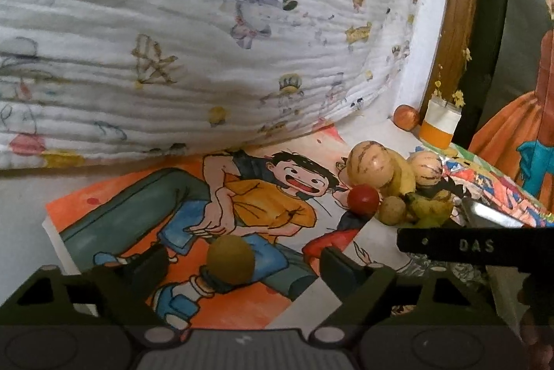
Of the two, the brown round fruit at pixel x=231, y=260 and the orange drawing at pixel x=132, y=218, the farther is the orange drawing.
To grasp the brown round fruit at pixel x=231, y=260, the gripper must open about 2.7 cm.
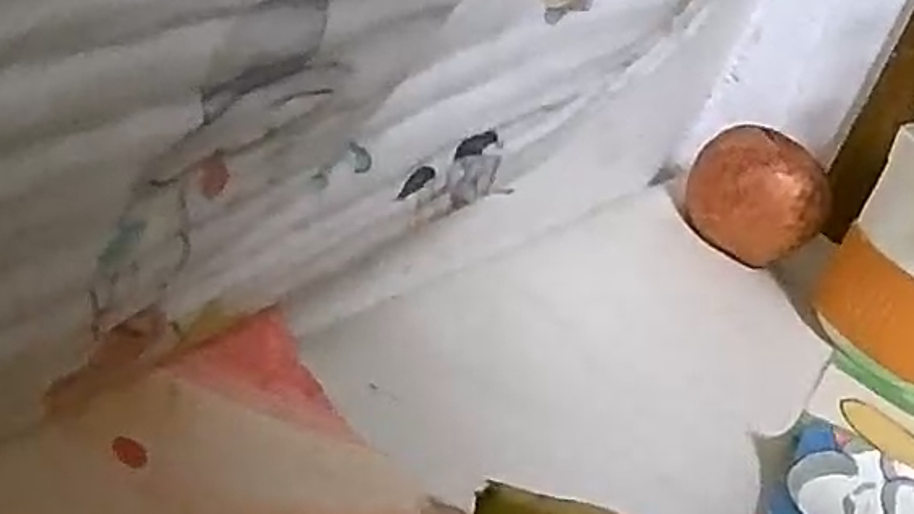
To grasp the small reddish-brown apple-like fruit at pixel x=757, y=191, the gripper must open about 6.5 cm.
